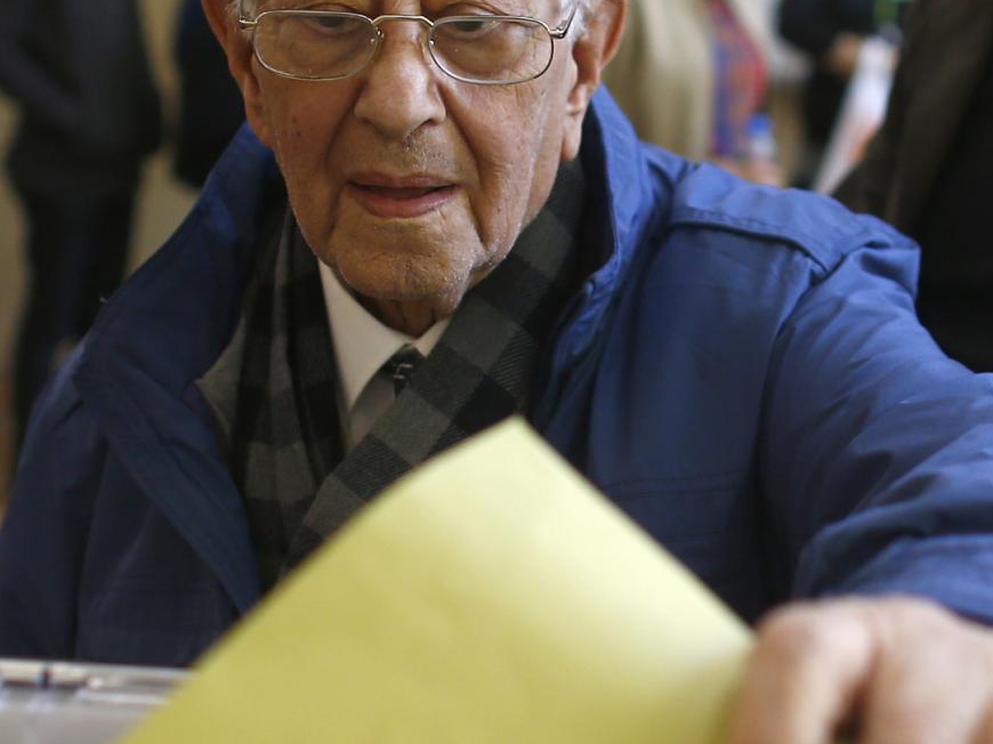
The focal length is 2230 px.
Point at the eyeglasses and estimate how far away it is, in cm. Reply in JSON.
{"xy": [441, 41], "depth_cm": 98.0}
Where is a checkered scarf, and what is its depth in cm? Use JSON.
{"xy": [421, 412], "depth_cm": 105.9}
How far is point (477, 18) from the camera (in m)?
0.978
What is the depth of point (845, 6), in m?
4.561
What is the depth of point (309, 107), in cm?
100.4
